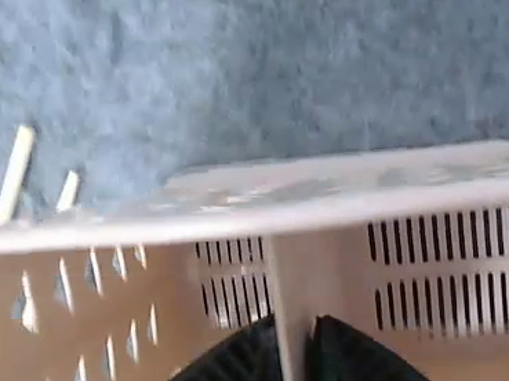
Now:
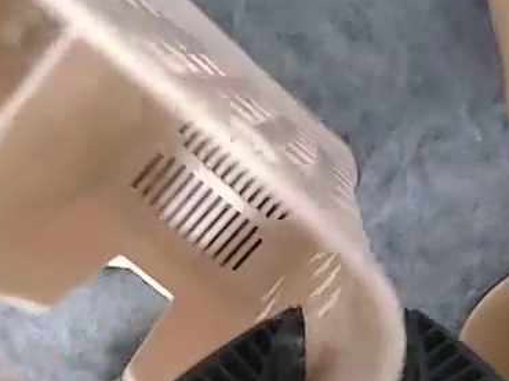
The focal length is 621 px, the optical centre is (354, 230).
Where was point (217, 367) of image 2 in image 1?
on the gripper
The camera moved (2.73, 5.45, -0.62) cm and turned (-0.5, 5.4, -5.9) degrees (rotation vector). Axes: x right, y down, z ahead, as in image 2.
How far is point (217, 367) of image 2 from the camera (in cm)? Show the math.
Same point in image 1: it moves with the camera, so can't triangulate
Depth by eye ~ 11.1 cm
